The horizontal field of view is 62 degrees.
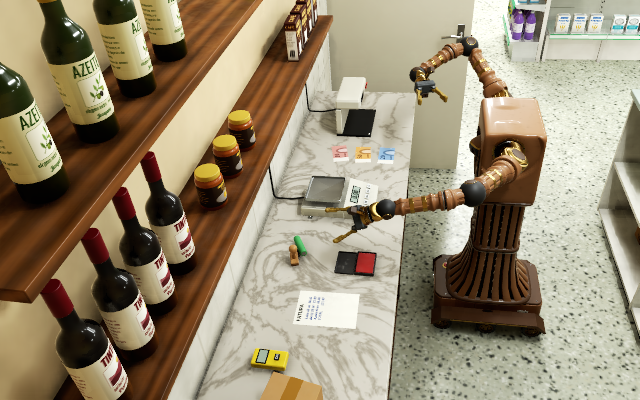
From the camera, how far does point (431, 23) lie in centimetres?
326.3

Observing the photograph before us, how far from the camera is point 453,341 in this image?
2.761 metres

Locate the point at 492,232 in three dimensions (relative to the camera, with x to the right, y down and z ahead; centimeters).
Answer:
(78.5, 14.8, 244.9)

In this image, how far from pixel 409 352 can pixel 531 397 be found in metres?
0.593

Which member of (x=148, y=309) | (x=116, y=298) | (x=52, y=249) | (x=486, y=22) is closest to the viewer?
(x=52, y=249)

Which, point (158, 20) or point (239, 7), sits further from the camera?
point (239, 7)

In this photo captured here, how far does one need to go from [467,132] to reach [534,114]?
6.949 feet

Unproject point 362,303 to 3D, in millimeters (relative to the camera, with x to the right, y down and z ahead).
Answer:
(145, 354, 1841)

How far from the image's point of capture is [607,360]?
261.5cm

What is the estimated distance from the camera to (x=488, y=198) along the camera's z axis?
7.496ft

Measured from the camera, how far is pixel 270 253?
2.064 meters

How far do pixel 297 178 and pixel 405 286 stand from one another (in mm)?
1052

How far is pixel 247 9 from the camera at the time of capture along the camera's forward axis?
1282mm

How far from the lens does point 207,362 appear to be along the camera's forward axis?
170.3 cm

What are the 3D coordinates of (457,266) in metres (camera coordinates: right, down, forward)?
(0.715, 0.346, 2.799)

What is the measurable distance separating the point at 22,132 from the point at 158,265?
430mm

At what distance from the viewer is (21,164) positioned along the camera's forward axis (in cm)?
68.6

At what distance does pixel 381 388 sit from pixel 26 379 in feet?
3.257

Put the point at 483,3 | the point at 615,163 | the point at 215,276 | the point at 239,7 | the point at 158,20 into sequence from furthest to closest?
the point at 483,3 > the point at 615,163 > the point at 239,7 > the point at 215,276 > the point at 158,20

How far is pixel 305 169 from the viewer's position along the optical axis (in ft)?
8.143

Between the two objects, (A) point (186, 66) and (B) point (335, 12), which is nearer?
(A) point (186, 66)

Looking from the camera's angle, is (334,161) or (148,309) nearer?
(148,309)

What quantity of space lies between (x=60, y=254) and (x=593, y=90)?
4930mm
